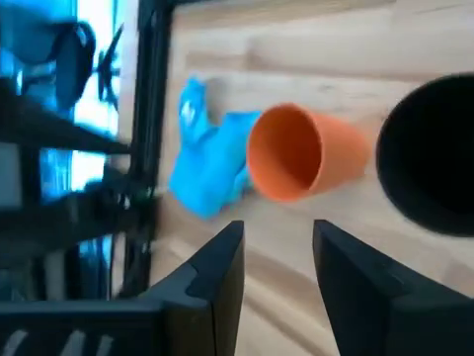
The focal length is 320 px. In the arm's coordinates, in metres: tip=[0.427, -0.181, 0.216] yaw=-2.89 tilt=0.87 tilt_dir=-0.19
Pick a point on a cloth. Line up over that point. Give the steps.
Cloth: at (211, 162)
Going straight down, the gripper lands at: (401, 209)
Offset right in the image ≈ -0.255 m
Offset up in the image ≈ 0.032 m
Image right, in the arm's axes = (cos(yaw), sin(yaw)) = (cos(-2.89), sin(-2.89)) = (-0.969, -0.249)
Image up, in the arm's axes = (-sin(yaw), cos(yaw)) = (0.249, -0.969)
Move = offset right × image right + offset up × image up = -0.255 × (-0.969, -0.249) + 0.032 × (0.249, -0.969) = (0.255, 0.032) m
Target = tip + move = (0.427, -0.181) + (0.255, 0.032) = (0.682, -0.149) m
Length of the move = √(0.255² + 0.032²) = 0.257 m
Already lined up (within 0.02 m)? 0.257 ≥ 0.02, so no
